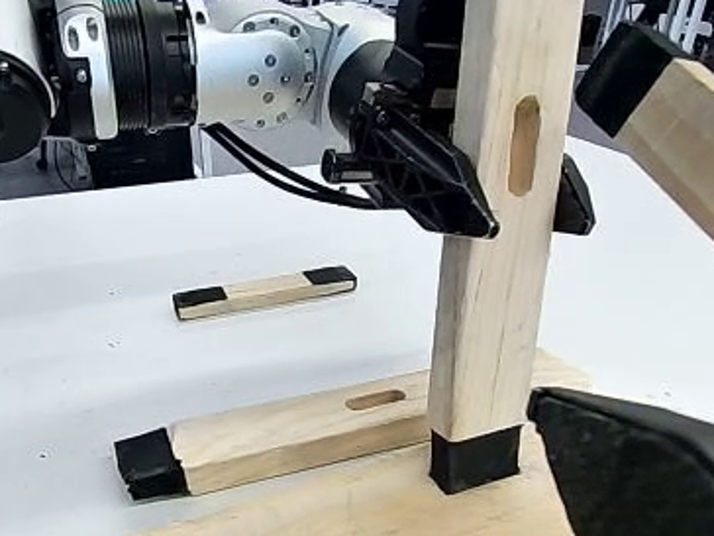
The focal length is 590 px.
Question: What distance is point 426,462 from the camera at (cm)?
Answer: 26.1cm

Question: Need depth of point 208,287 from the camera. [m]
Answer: 0.429m

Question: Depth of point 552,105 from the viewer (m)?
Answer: 0.238m

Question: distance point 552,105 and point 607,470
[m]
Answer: 0.182m

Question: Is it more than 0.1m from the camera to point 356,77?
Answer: yes

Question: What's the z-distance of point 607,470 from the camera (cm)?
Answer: 7.9cm

